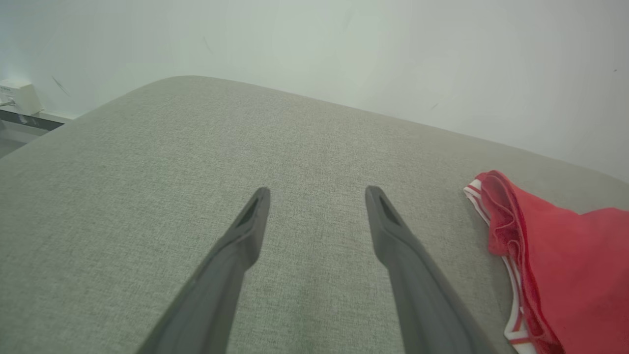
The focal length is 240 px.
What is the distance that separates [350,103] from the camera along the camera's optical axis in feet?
2.019

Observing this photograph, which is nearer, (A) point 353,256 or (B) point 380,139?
(A) point 353,256

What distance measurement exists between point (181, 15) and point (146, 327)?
639mm

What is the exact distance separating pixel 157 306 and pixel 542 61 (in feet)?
2.686

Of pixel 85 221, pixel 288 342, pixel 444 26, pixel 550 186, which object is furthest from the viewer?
pixel 444 26

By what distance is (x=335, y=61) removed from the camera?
55.9 cm

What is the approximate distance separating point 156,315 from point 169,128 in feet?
0.685

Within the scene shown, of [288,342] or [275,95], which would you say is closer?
[288,342]

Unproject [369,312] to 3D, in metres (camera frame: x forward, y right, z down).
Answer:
(0.163, 0.038, 0.088)

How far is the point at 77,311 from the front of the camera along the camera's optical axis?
0.439 ft

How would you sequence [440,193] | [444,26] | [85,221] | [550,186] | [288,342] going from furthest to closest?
[444,26]
[550,186]
[440,193]
[85,221]
[288,342]

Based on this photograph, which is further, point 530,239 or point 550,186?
point 550,186

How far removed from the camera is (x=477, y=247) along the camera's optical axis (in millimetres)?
215

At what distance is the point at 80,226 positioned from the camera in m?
0.169

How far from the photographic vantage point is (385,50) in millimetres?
539

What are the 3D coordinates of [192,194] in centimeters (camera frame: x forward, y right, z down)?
(20.3, -10.5, 0.7)

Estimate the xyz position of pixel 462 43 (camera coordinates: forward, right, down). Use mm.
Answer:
(516, 332, -321)

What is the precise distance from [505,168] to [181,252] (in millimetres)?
427

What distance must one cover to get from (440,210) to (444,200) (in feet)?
0.060

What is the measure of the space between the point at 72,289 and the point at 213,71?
57.9 cm

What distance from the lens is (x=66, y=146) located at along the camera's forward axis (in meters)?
0.231

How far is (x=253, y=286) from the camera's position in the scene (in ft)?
0.526

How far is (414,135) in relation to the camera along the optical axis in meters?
0.372
